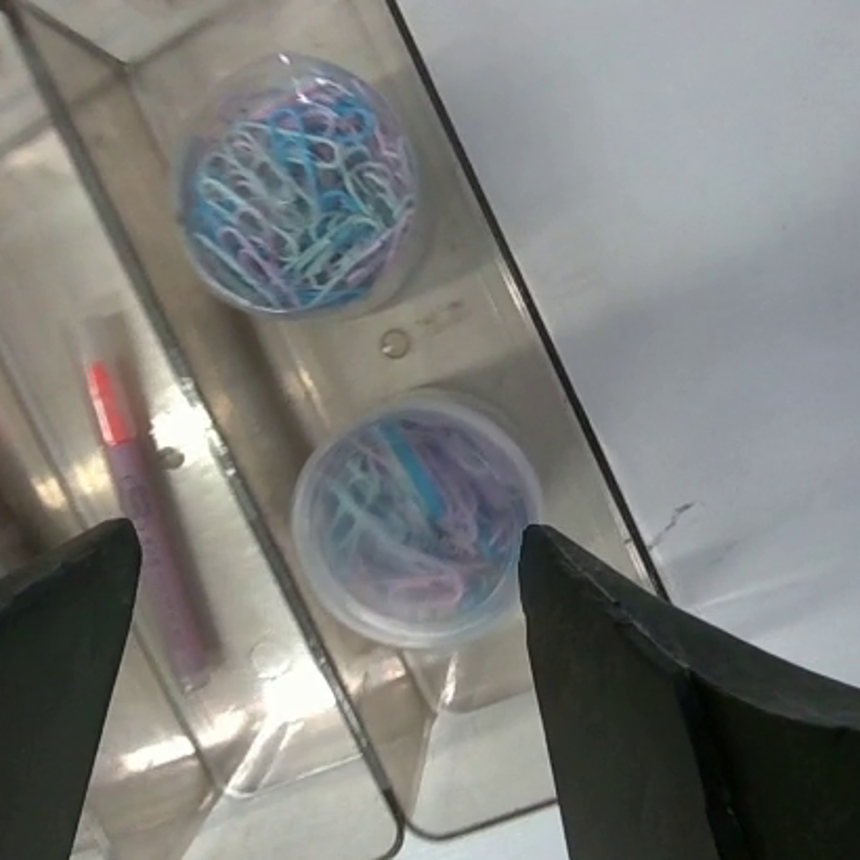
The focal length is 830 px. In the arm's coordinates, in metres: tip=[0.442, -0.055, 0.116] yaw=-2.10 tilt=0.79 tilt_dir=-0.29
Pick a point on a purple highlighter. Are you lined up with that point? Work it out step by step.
Purple highlighter: at (185, 632)
Going straight down, the gripper lands at: (386, 492)
Error right in the image ≈ -0.076 m
Error up in the image ≈ -0.057 m
Image right, in the arm's axes = (cos(yaw), sin(yaw)) = (cos(-2.10), sin(-2.10)) = (-0.505, -0.863)
Image up, in the arm's axes = (-sin(yaw), cos(yaw)) = (0.863, -0.505)
Move = error right × image right + error up × image up = -0.076 × (-0.505, -0.863) + (-0.057) × (0.863, -0.505) = (-0.011, 0.094) m
New position = tip + move = (0.442, -0.055) + (-0.011, 0.094) = (0.431, 0.039) m
Distance to move = √((-0.011)² + 0.094²) = 0.095 m
Lined up (within 0.02 m)? 0.095 ≥ 0.02, so no
